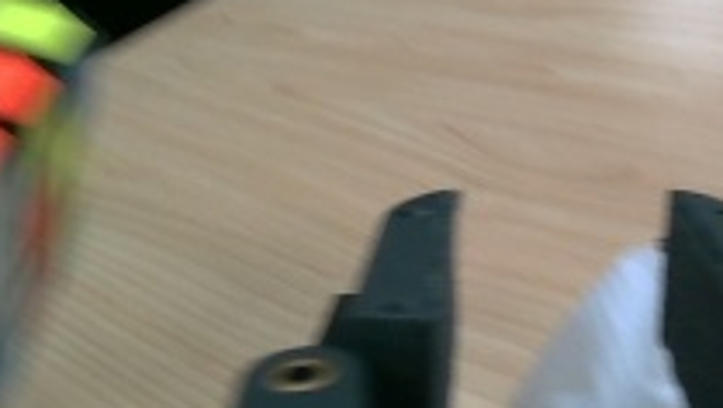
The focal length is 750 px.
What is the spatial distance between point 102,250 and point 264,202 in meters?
0.07

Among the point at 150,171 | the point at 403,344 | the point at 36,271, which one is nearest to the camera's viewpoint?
the point at 403,344

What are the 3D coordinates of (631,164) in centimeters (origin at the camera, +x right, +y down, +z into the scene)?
(10.7, -1.6, 28.4)

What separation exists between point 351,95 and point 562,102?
113 mm

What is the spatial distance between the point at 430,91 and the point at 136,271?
156 mm

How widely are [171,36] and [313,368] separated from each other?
0.49m

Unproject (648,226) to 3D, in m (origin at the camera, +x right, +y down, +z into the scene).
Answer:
(0.102, 0.008, 0.254)

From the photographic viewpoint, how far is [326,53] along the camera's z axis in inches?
17.39

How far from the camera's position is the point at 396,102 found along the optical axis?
0.38 meters

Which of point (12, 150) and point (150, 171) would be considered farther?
point (150, 171)

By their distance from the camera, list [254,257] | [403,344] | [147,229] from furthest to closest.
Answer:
[147,229] → [254,257] → [403,344]

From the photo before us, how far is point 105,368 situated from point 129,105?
210 millimetres

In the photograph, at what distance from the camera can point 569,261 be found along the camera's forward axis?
0.832 ft

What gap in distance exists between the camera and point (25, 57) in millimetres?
137

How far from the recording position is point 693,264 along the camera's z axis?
8.2 cm

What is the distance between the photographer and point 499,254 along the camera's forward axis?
0.27 meters

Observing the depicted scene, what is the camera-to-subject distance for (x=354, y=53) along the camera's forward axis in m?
0.43

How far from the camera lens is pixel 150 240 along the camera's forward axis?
34.0 centimetres

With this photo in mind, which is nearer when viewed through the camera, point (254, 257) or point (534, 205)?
point (534, 205)

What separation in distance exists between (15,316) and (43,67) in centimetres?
4.4

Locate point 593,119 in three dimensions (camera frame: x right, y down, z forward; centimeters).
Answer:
(10.1, -3.7, 31.6)

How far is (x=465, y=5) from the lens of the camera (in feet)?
1.45

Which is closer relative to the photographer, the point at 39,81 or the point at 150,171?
the point at 39,81
